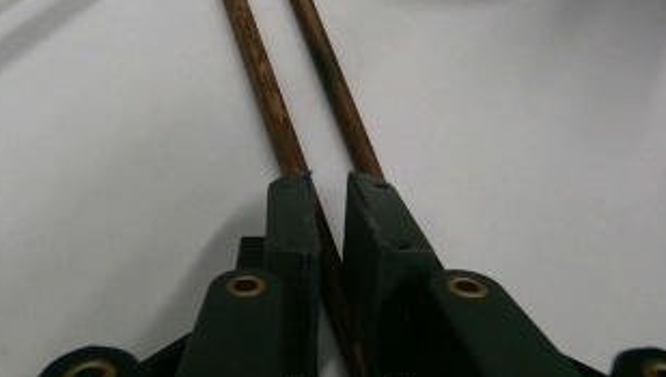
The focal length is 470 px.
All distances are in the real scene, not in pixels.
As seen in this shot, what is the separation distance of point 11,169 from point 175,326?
0.057 metres

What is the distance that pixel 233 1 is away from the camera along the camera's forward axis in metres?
0.144

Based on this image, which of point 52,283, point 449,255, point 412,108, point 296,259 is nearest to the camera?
point 296,259

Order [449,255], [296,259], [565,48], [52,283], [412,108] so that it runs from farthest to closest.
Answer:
1. [565,48]
2. [412,108]
3. [449,255]
4. [52,283]
5. [296,259]

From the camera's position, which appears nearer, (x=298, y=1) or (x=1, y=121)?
(x=1, y=121)

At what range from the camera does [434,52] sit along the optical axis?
0.152m

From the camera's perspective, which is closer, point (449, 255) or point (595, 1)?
point (449, 255)

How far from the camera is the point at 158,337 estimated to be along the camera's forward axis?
0.315ft

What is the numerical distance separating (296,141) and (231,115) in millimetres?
19

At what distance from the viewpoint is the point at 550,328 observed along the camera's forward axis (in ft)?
0.377

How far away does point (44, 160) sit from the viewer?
10.9 centimetres

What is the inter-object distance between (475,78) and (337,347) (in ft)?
0.318

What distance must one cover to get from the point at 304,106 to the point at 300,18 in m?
0.034

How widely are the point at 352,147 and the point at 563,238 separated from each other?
60 mm

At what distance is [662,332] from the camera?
120mm

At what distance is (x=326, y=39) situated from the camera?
0.142 meters

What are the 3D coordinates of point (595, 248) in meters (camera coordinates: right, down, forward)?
(0.068, 0.016, 0.128)

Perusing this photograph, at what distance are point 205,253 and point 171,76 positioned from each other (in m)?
0.054

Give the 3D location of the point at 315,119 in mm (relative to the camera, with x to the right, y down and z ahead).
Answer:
(-5, -19, 131)

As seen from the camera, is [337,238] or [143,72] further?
[143,72]

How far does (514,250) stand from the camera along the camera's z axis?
123 mm

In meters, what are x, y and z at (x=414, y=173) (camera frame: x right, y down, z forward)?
(0.022, -0.004, 0.128)

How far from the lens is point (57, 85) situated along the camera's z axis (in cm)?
12.0
